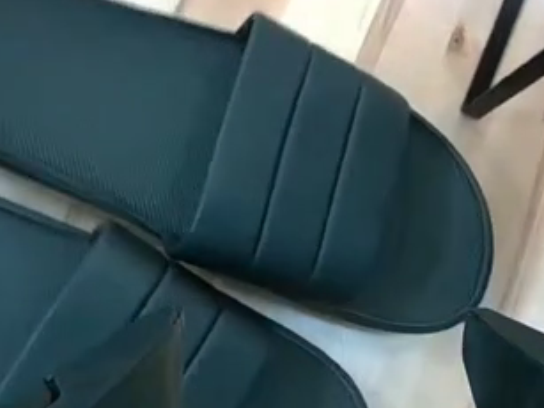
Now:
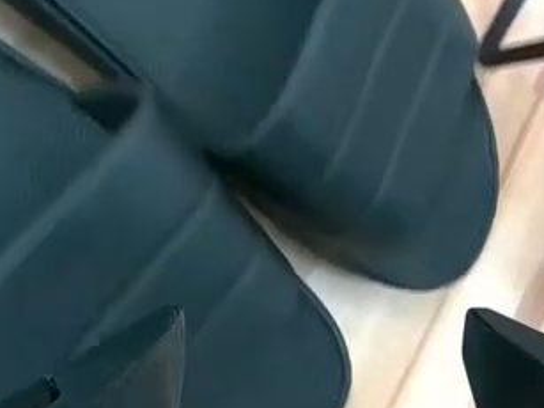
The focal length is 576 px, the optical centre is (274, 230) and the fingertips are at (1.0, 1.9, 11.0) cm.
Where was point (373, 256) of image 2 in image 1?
[360, 307]
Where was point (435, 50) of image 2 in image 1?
[354, 128]
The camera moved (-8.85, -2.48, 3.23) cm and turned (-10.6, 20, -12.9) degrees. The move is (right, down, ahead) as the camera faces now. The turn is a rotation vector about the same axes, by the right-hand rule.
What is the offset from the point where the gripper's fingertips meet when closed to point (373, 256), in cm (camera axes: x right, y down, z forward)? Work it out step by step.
In image 1: (360, 307)
Lens distortion: small
Corrected for the turn = (360, 307) rotated by (10.6, -20, 12.9) degrees = (151, 194)
Disparity in x = 151 - 373 = -222 px
Pixels from centre = 151 - 274 = -123 px
Depth = (focal length · move right - pixels from centre · move ahead) / disparity = (576 · (-8.85) - (-123) · 3.23) / (-222) = (-5097.6 - (-397.29)) / (-222) = -4700.31 / (-222) = 21.2 cm
Right of the camera = (x - centre x) · depth / focal length = (373 - 274) · 21.2 / 576 = 3.6 cm
Down from the camera = (y - centre y) · depth / focal length = (256 - 230) · 21.2 / 576 = 1.0 cm
Offset = (right, down, depth) - fingertips = (3.6, 1.0, 21.2) - (1.0, 1.9, 11.0) = (2.6, -0.9, 10.2) cm
Is that point where the fingertips would close? no
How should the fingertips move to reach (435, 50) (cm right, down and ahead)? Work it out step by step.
In image 1: (354, 128)
Lens distortion: small
Corrected for the turn = (354, 128) rotated by (10.6, -20, 12.9) degrees = (186, 11)
Disparity in x = 186 - 435 = -249 px
Pixels from centre = 186 - 274 = -88 px
Depth = (focal length · move right - pixels from centre · move ahead) / disparity = (576 · (-8.85) - (-88) · 3.23) / (-249) = (-5097.6 - (-284.24)) / (-249) = -4813.36 / (-249) = 19.3 cm
Right of the camera = (x - centre x) · depth / focal length = (435 - 274) · 19.3 / 576 = 5.4 cm
Down from the camera = (y - centre y) · depth / focal length = (50 - 230) · 19.3 / 576 = -6.0 cm
Offset = (right, down, depth) - fingertips = (5.4, -6.0, 19.3) - (1.0, 1.9, 11.0) = (4.4, -7.9, 8.3) cm
Is that point where the fingertips would close? no
